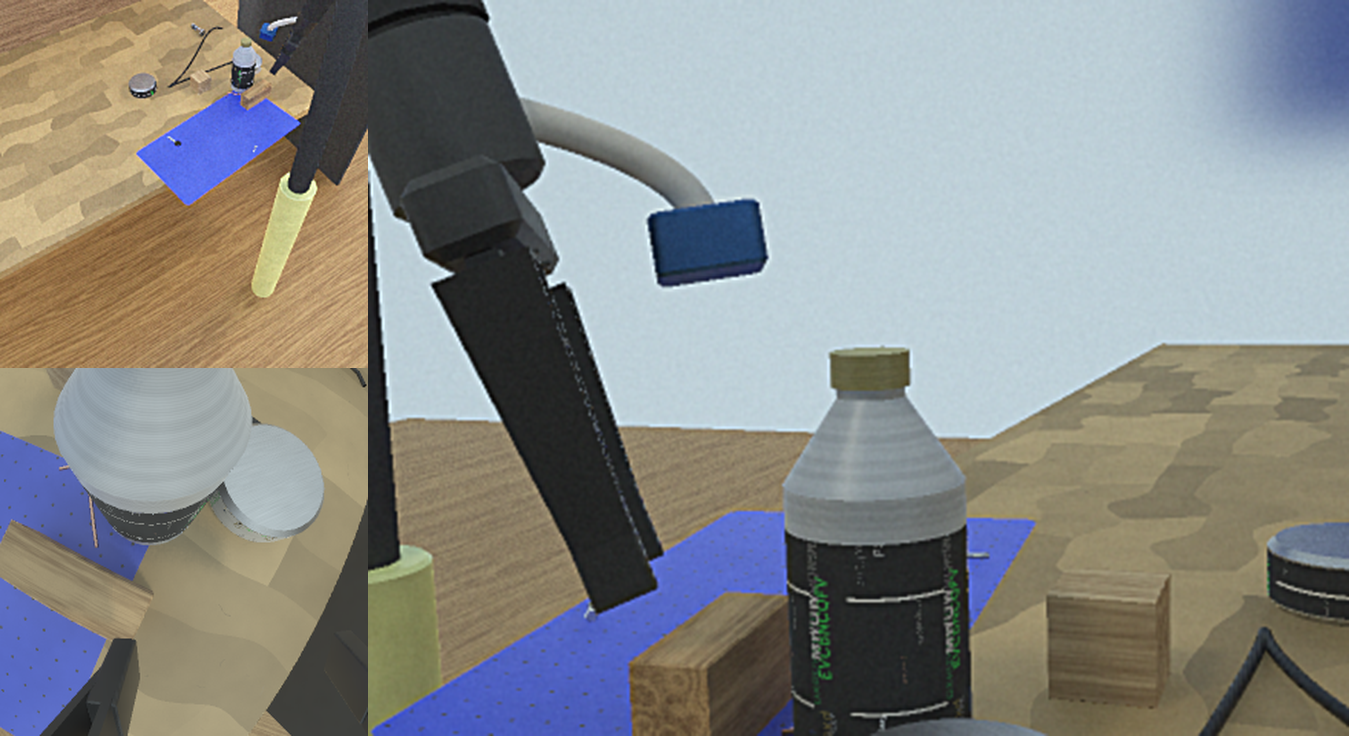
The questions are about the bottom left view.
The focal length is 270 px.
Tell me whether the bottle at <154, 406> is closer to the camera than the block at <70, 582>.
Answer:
yes
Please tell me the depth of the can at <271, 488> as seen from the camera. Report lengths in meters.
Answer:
around 0.167m
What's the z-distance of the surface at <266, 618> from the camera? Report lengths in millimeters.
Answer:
around 195mm
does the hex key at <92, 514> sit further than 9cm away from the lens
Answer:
yes
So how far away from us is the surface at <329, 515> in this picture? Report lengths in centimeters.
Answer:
around 21.1cm
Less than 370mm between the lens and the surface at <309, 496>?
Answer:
yes
